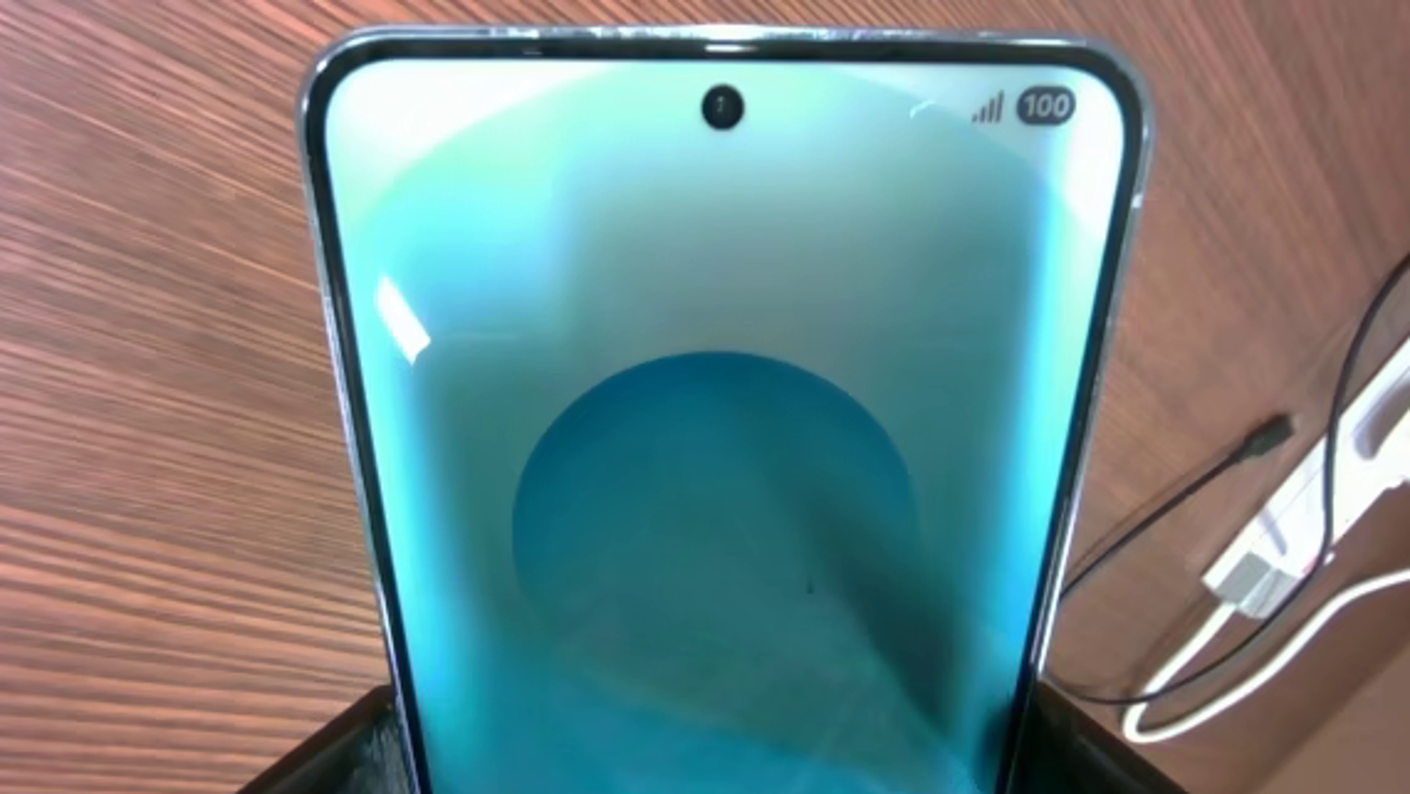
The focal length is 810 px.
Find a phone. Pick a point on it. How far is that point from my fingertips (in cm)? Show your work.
Where the fingertips would meet: pixel (703, 731), depth ≈ 9.5 cm
Phone: pixel (723, 251), depth ≈ 7.0 cm
Forward = object depth − fingertip depth = 7.0 − 9.5 = -2.5 cm
Right of the fingertips ≈ 0.2 cm
Down from the fingertips ≈ -5.1 cm
Straight-line distance = √(forward² + right² + down²) = √((-2.5)² + 0.2² + (-5.1)²) = 5.7 cm
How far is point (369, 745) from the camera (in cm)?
7.4
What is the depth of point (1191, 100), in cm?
25.9
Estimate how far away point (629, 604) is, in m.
0.083
